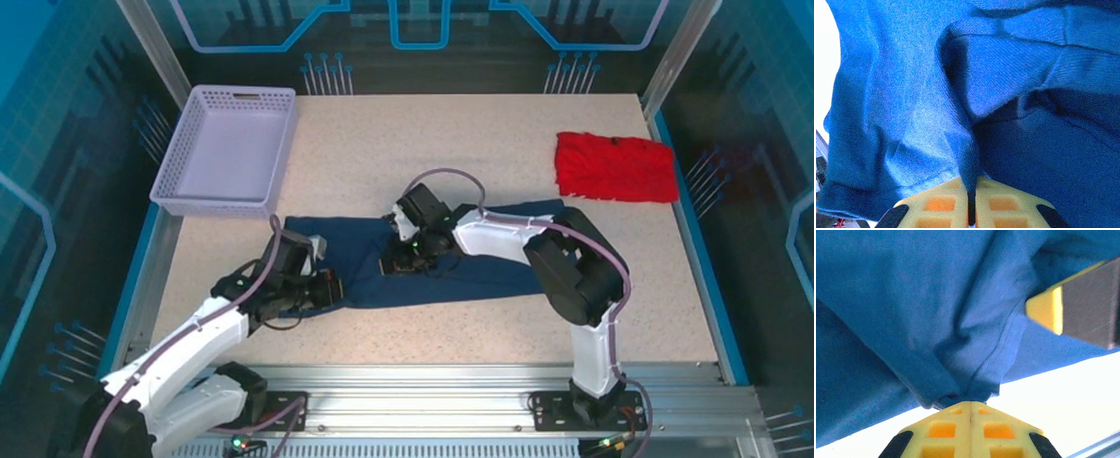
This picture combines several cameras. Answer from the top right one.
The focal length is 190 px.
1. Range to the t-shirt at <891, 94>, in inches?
5.6 inches
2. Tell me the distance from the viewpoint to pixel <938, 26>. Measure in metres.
0.103 metres
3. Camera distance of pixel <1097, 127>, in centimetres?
6.9 centimetres
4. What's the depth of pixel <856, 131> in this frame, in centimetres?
15.4 centimetres
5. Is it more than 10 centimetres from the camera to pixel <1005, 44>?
no
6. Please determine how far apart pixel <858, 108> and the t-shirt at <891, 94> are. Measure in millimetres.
38 millimetres
